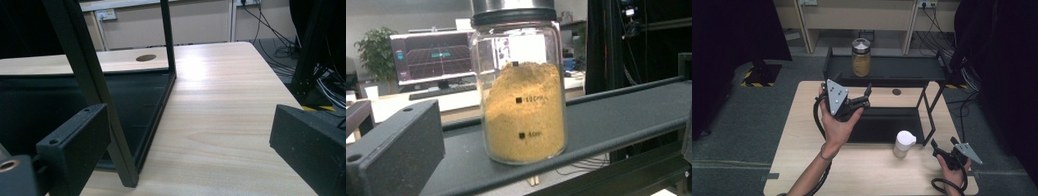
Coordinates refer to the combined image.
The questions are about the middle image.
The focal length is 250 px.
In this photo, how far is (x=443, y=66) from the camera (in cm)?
183.2

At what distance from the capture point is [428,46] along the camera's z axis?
179.5 centimetres

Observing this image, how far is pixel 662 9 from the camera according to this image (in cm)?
108.6

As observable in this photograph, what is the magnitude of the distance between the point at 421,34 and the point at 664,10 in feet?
4.942

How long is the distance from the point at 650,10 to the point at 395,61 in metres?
1.590

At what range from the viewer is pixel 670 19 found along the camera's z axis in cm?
106.0

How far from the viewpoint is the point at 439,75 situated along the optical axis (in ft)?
5.990

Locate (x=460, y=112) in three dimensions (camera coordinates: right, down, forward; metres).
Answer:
(-0.309, 0.074, 1.402)

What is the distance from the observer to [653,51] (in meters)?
1.178

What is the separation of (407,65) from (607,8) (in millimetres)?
1335

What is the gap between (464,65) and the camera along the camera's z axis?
1.871 m

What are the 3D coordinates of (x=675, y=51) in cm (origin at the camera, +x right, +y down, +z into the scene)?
(71.5, -21.1, 107.8)

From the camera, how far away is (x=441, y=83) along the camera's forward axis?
72.20 inches

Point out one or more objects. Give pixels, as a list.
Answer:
- jar (521,74)

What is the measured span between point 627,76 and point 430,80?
130.1cm
